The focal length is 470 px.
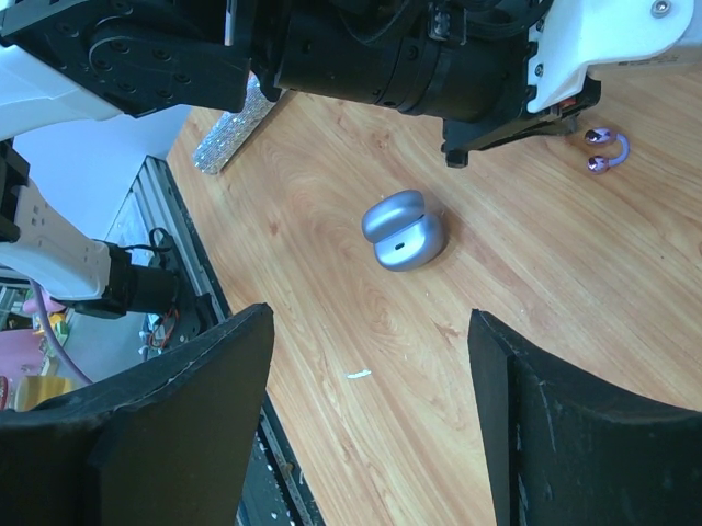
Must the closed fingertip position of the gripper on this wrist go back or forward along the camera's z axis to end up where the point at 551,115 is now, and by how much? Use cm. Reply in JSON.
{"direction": "forward", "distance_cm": 5.3}

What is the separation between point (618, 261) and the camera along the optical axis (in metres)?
0.28

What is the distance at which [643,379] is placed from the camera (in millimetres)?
257

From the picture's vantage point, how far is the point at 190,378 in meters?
0.09

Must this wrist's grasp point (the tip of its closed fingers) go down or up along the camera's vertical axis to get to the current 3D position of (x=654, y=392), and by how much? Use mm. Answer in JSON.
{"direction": "down", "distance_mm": 56}

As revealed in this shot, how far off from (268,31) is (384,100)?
59mm

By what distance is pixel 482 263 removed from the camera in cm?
34.5

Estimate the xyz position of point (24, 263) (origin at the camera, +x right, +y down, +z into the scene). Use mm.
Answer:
(-292, 1, 444)

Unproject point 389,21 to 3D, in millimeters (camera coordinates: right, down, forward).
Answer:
(15, -93, 180)

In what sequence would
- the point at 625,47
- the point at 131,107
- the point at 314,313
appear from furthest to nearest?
the point at 314,313
the point at 131,107
the point at 625,47

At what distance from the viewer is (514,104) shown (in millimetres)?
210

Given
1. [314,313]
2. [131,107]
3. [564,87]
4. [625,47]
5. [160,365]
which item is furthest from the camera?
[314,313]

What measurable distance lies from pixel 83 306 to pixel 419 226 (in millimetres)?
425

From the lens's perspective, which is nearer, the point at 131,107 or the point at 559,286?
the point at 131,107

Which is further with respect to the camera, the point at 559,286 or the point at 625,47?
the point at 559,286

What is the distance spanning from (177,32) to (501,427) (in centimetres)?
16.9

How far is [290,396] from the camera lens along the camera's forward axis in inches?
18.60

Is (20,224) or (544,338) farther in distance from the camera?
(20,224)

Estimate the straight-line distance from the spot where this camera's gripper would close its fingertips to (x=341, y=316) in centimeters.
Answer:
29.5

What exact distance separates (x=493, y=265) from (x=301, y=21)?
0.22m

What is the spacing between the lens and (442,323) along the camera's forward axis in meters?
0.36

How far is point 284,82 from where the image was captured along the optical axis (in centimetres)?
20.5

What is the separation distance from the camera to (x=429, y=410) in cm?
35.6

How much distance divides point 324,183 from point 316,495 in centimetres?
30.0

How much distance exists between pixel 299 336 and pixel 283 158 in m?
0.21

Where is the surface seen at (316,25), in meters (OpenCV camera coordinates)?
(-0.013, -0.094, 0.186)

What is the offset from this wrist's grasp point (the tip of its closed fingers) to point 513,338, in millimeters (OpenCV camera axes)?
(33, 1, -39)
